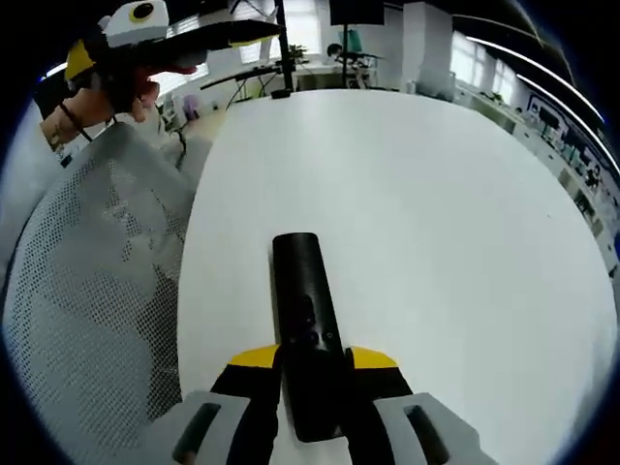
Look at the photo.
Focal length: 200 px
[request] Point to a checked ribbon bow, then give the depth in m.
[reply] I can't tell, because I don't see any checked ribbon bow.
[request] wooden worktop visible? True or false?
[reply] false
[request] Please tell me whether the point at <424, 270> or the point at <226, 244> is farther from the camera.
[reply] the point at <226, 244>
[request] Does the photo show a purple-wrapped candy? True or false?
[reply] false
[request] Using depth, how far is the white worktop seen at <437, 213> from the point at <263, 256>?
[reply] 0.201 m
